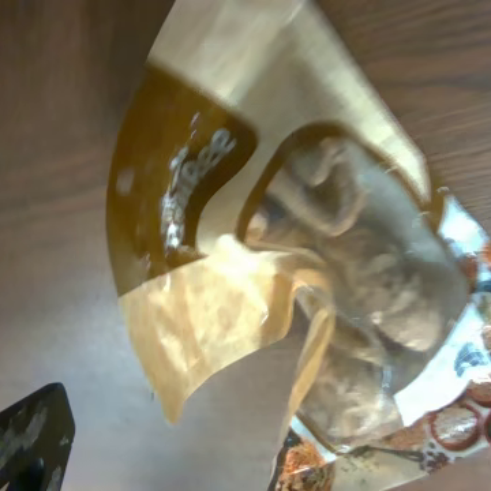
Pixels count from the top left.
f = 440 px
For the TCP to aim directly at the snack pouch at (284, 216), the required in-plane correction is 0.002 metres left and 0.016 metres up.
The axial distance from the jaws to the snack pouch at (284, 216) is 0.072 metres.
